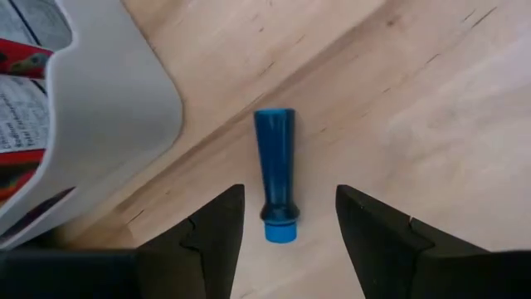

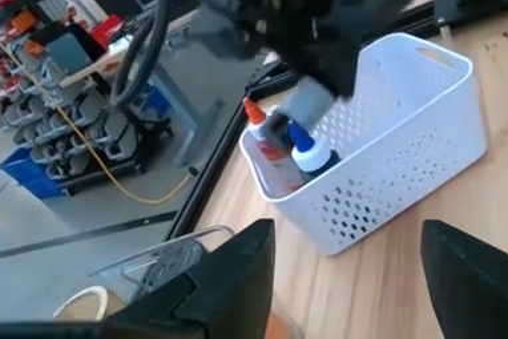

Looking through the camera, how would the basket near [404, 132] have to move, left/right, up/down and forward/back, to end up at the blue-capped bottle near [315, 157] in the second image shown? left by 6.8cm, then down by 1.8cm, then forward by 4.2cm
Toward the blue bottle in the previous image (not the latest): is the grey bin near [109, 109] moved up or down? down
